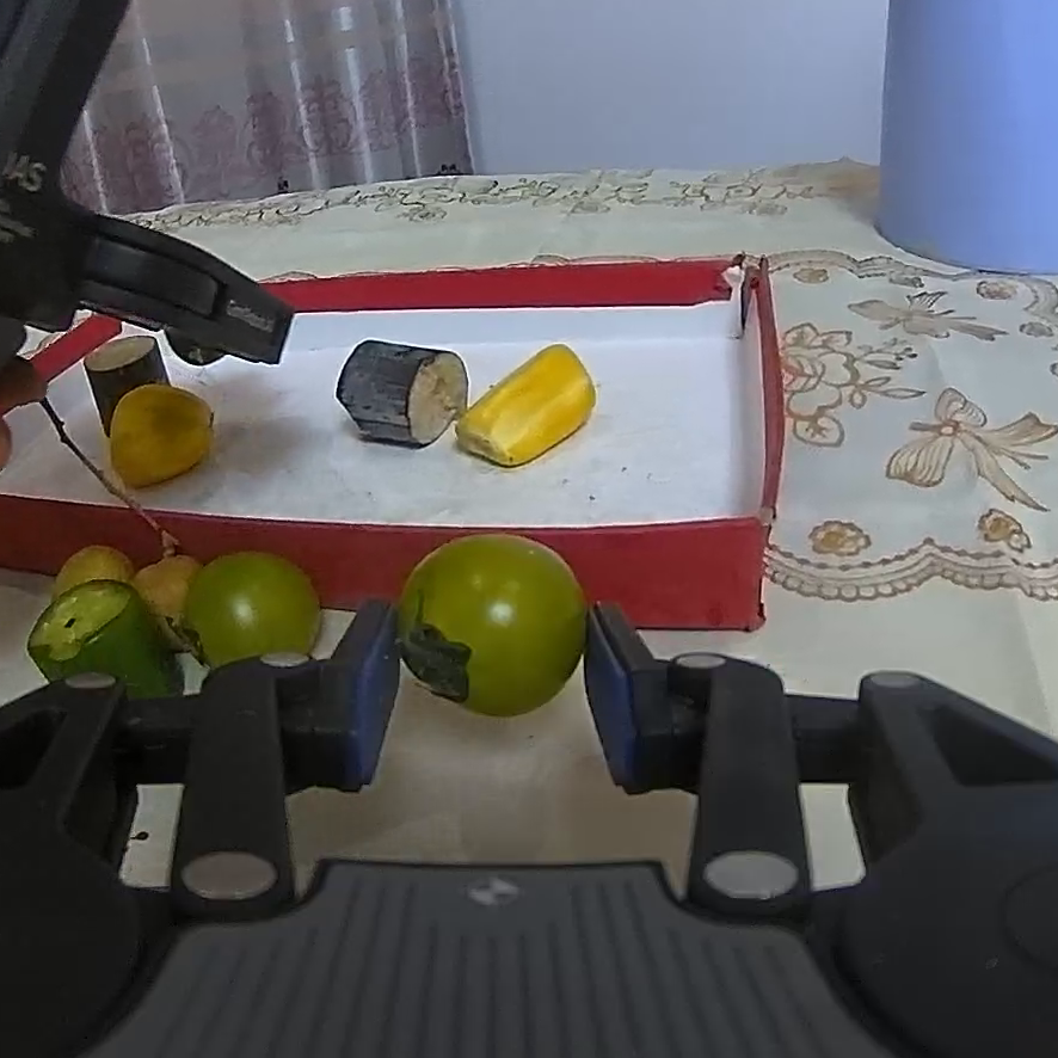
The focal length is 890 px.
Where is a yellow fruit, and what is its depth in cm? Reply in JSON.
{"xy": [161, 425], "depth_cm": 32.3}
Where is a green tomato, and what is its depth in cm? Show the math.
Location: (493, 608)
Edge pixels: (454, 700), (531, 541)
Apparent size = √((531 − 454)² + (700 − 541)²) = 177 px
Physical size ≈ 2.8 cm
Distance from the camera = focal length × physical size / apparent size = 890 × 2.8 / 177 = 14.1 cm
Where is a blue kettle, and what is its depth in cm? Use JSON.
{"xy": [1004, 134], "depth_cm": 40.8}
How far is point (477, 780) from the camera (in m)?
0.19
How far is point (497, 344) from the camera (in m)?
0.40
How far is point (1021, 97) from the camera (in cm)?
39.6
